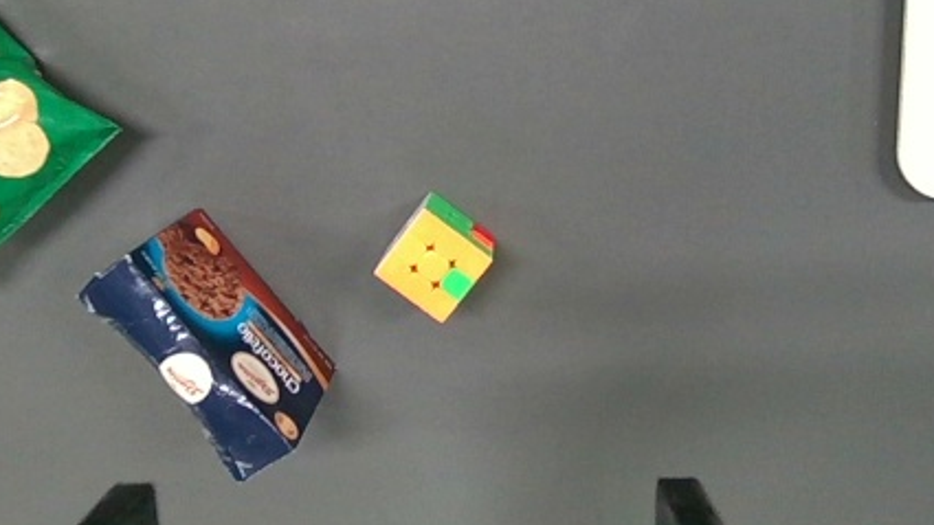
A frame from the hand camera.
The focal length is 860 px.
**Question:** Along the gripper's pointing direction, would the spot at (209,343) lie beyond a 0.2 meters advance? Yes or no?
**Answer:** Yes.

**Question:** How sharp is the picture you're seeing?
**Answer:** Slightly soft and low-resolution

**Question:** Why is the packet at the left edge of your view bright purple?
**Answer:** The packet at the left edge is green, not purple.

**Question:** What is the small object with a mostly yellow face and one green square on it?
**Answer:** A puzzle cube

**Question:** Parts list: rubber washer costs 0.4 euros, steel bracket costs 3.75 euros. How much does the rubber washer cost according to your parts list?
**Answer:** The rubber washer costs 0.4 euros.

**Question:** What direction, left or right, puts the gripper in line with the spot at (209,343)?
**Answer:** Left.

